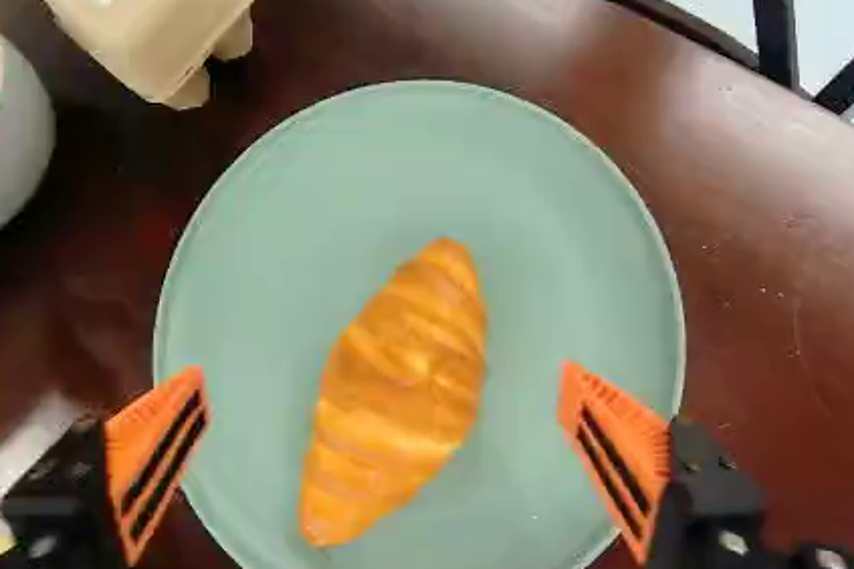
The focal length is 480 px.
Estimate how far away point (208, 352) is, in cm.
26.0
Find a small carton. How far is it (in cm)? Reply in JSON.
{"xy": [146, 1], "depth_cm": 26.7}
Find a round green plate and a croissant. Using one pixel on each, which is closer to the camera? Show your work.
Round green plate: at (576, 267), depth ≈ 22.1 cm
Croissant: at (398, 392), depth ≈ 19.0 cm
Depths: 19.0 < 22.1
Closer to the camera: croissant
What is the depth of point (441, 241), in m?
0.225
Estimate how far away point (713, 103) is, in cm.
23.0
